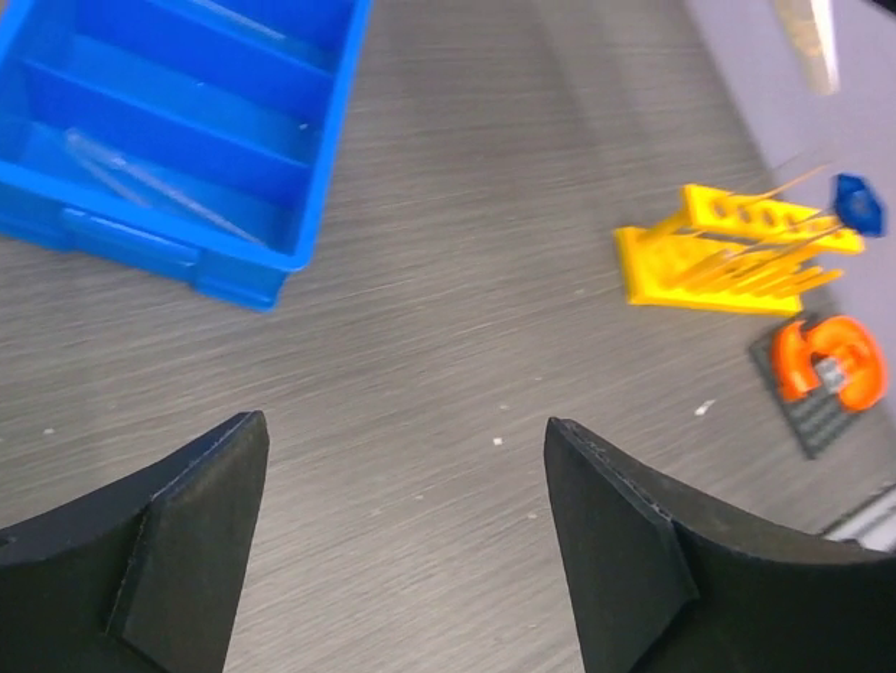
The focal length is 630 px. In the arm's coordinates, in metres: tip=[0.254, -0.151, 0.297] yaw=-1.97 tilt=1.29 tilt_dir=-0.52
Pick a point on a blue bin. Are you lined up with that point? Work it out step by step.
Blue bin: pixel (191, 87)
Going straight down, the gripper lands at: (222, 536)
Error right in the picture ≈ -0.064 m
Error up in the picture ≈ 0.320 m
Picture right, in the arm's axes = (cos(yaw), sin(yaw)) = (cos(-1.97), sin(-1.97)) = (-0.389, -0.921)
Picture up, in the arm's axes = (-sin(yaw), cos(yaw)) = (0.921, -0.389)
Move = error right * picture right + error up * picture up = -0.064 * (-0.389, -0.921) + 0.320 * (0.921, -0.389) = (0.320, -0.066) m
Target = tip + move = (0.254, -0.151) + (0.320, -0.066) = (0.574, -0.217) m
Distance to move = sqrt(0.320^2 + (-0.066)^2) = 0.327 m
Lined up (within 0.02 m)? 0.327 >= 0.02, so no
